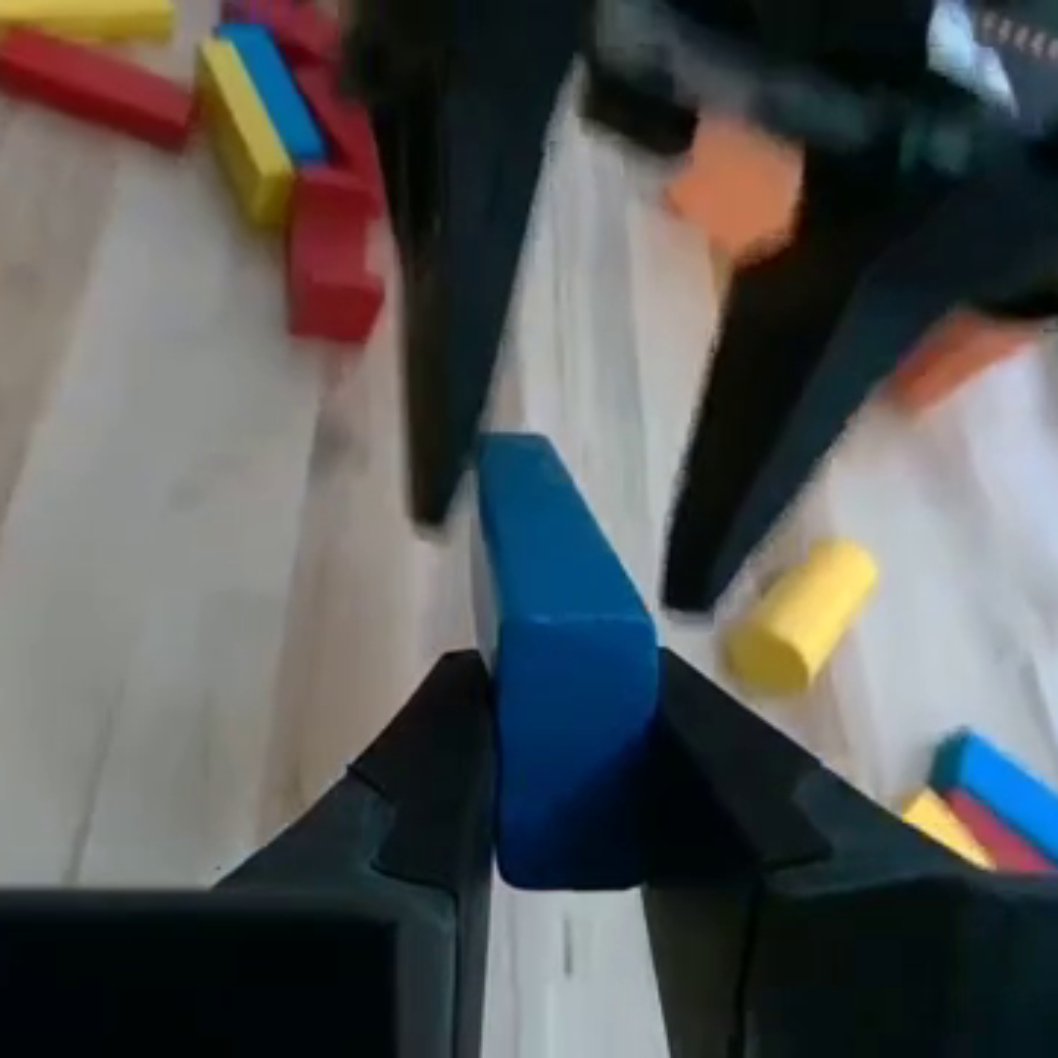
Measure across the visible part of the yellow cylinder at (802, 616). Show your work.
Physical size ≈ 2.7 cm
Edges: (767, 593), (835, 639)
Size in pixels = √((835 - 767)² + (639 - 593)²) = 82 px
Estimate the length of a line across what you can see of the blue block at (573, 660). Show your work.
Physical size ≈ 1.5 cm
Edges: (496, 667), (657, 653)
Size in pixels = √((657 - 496)² + (667 - 653)²) = 162 px
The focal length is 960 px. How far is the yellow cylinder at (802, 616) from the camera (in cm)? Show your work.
Depth = focal length · physical size / size in pixels = 960 · 2.7 / 82 = 31.6 cm
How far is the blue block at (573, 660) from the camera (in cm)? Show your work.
Depth = focal length · physical size / size in pixels = 960 · 1.5 / 162 = 8.9 cm
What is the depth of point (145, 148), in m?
0.376
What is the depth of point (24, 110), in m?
0.365
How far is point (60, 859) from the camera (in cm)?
24.5
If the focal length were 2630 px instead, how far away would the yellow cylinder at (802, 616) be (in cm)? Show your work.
Depth = focal length · physical size / size in pixels = 2630 · 2.7 / 82 = 86.6 cm
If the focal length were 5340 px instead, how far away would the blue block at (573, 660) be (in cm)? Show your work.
Depth = focal length · physical size / size in pixels = 5340 · 1.5 / 162 = 49.4 cm
